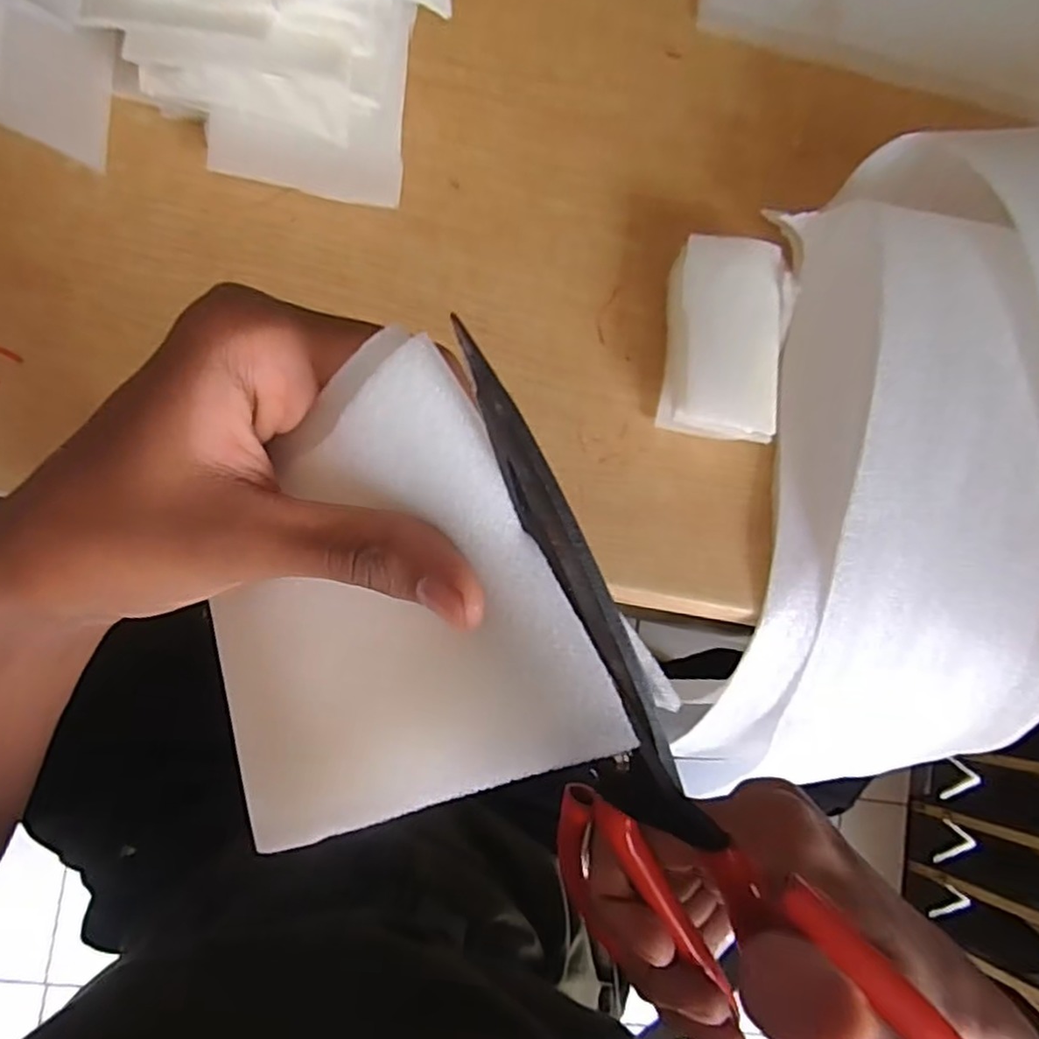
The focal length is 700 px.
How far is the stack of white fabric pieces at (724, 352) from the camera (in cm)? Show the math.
Edges: (736, 237), (714, 439)
Actual size ≈ 10.3 cm
Size in pixels = √((736 − 714)² + (439 − 237)²) = 203 px
Distance from the camera = focal length × actual size / size in pixels = 700 × 10.3 / 203 = 35.5 cm
